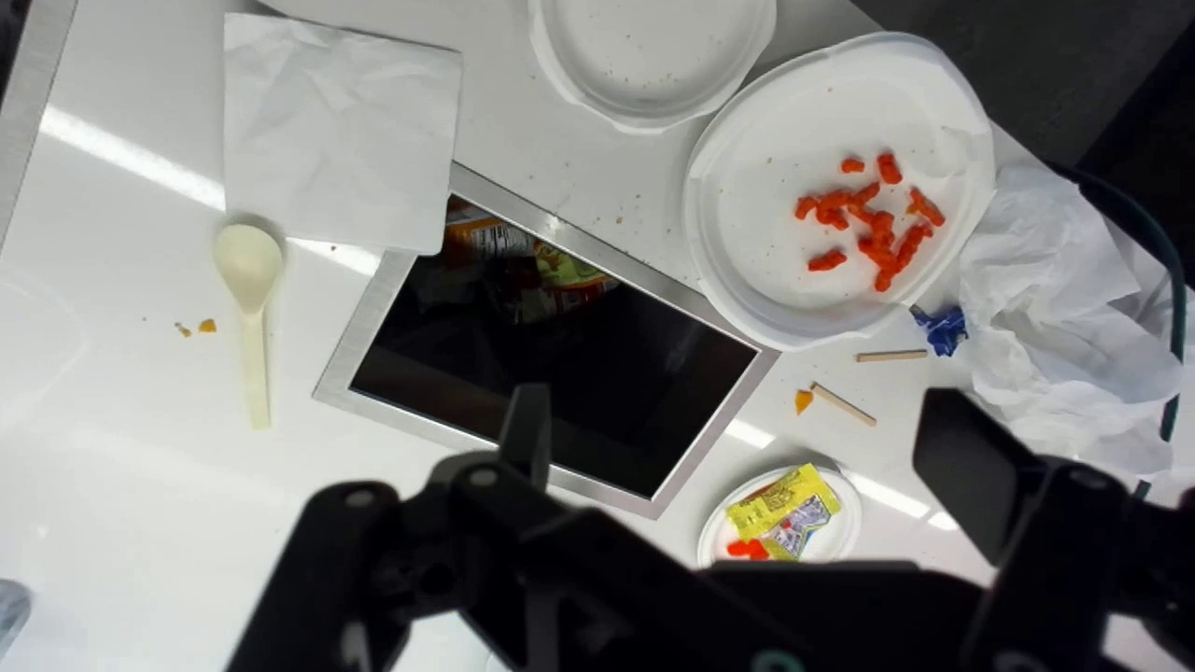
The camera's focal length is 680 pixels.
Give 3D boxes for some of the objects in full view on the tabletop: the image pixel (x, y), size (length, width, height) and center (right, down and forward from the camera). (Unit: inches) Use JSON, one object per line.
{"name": "white plate", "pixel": [819, 120], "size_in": [8.3, 7.8, 1.2], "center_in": [6.4, -3.6, 17.9]}

